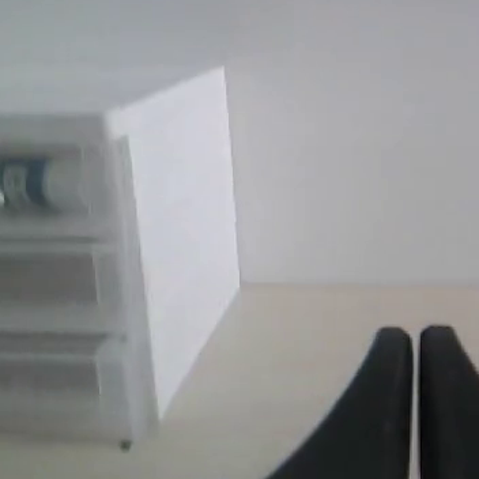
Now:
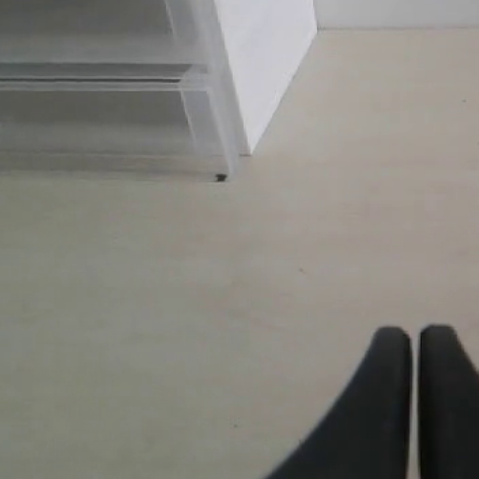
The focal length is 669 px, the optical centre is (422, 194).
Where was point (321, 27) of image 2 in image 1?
[244, 282]
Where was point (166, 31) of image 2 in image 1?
[91, 303]
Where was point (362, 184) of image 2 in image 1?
[268, 455]
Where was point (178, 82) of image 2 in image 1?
[95, 351]
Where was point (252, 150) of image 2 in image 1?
[162, 415]
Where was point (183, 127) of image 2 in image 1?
[92, 394]
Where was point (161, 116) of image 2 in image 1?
[72, 384]
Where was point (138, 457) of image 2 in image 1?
out of view
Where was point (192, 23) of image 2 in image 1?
[118, 298]
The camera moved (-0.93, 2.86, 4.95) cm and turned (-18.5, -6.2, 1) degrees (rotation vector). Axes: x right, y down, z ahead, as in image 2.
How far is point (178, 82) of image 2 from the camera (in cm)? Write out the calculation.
Match in image 1: (95, 351)
Lens distortion: small
Corrected for the turn = (95, 351) rotated by (18.5, 6.2, -1) degrees = (188, 134)
Shift in y = 134 - 82 = 52 px
Pixels from centre = 134 - 194 = -60 px
Depth = (focal length * move down - pixels from centre * move ahead) / shift = (669 * 2.86 - (-60) * 4.95) / 52 = (1913.34 - (-297)) / 52 = 2210.34 / 52 = 42.5 cm
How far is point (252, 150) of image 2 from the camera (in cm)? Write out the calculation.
Match in image 1: (162, 415)
Lens distortion: small
Corrected for the turn = (162, 415) rotated by (18.5, 6.2, -1) degrees = (255, 191)
Shift in y = 191 - 150 = 41 px
Pixels from centre = 191 - 194 = -3 px
Depth = (focal length * move down - pixels from centre * move ahead) / shift = (669 * 2.86 - (-3) * 4.95) / 41 = (1913.34 - (-14.85)) / 41 = 1928.19 / 41 = 47.0 cm
